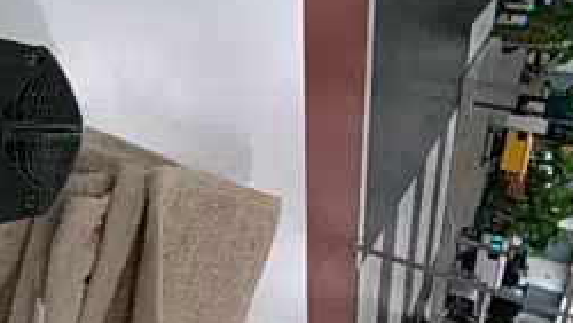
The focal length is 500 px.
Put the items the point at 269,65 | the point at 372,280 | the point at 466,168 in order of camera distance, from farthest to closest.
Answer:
the point at 466,168, the point at 372,280, the point at 269,65

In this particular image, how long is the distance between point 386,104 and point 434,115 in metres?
1.72

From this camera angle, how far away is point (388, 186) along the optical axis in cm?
430.4

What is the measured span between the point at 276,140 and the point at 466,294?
28.229 ft

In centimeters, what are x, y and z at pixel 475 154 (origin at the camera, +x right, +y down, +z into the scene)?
(309.8, -13.0, 847.5)

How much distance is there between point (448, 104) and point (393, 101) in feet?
7.14

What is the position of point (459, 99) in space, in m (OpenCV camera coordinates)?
(2.144, -0.785, 6.351)

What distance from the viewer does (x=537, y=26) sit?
324.28 inches

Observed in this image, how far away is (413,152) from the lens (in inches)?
190.31

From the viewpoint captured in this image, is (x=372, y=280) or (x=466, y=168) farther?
(x=466, y=168)

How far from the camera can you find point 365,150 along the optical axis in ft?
11.79

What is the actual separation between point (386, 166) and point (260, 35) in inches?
152.06

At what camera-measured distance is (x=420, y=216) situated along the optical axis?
569.3cm

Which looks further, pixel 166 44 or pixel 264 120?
pixel 264 120

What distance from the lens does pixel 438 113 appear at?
5440 mm

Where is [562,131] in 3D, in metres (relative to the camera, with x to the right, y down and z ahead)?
(6.373, -0.717, 11.995)

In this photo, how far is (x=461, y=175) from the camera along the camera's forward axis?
25.217 feet

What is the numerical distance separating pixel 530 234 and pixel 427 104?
6.56 metres

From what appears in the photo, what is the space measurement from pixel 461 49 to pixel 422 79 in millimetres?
1708

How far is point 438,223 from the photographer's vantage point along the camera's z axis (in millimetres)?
6747

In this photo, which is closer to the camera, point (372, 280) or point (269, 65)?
point (269, 65)

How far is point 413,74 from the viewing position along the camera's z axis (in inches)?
167.82

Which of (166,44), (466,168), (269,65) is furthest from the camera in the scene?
(466,168)
